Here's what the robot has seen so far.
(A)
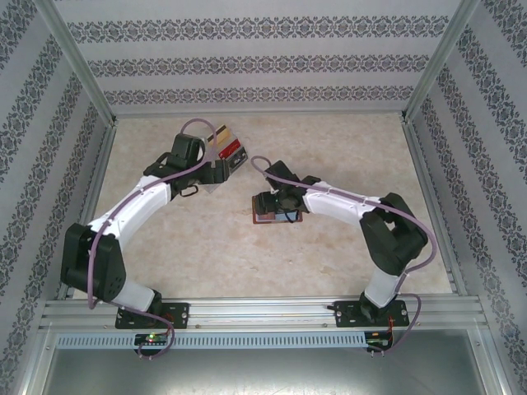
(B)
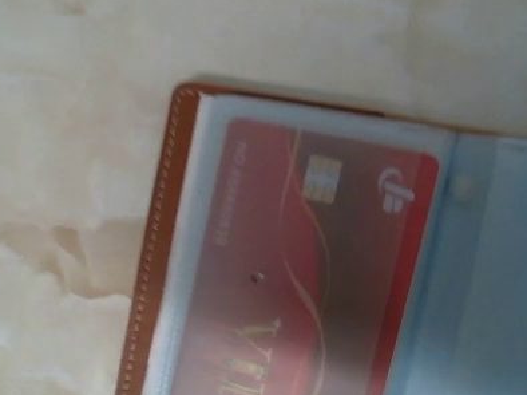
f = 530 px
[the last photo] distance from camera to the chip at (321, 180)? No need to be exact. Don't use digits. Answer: One hundred thirty-three millimetres
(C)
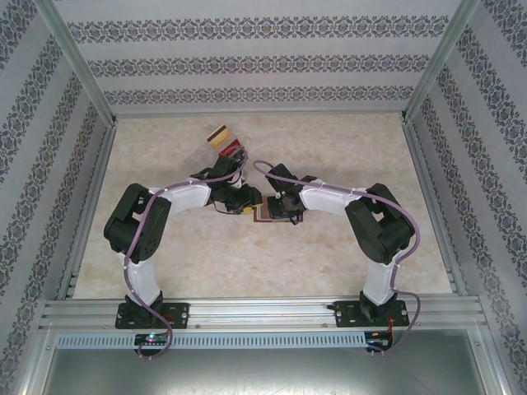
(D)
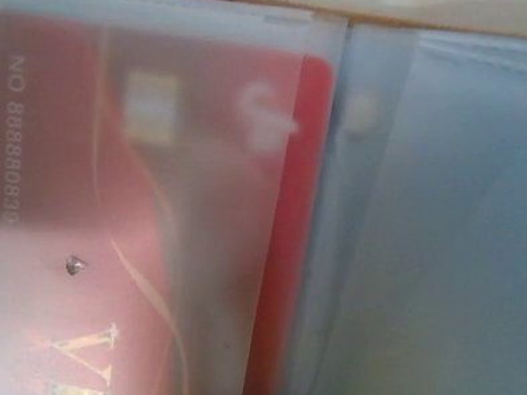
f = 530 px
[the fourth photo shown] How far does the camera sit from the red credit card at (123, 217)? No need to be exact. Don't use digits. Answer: Eighty-four millimetres
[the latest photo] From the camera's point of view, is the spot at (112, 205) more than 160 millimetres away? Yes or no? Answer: No
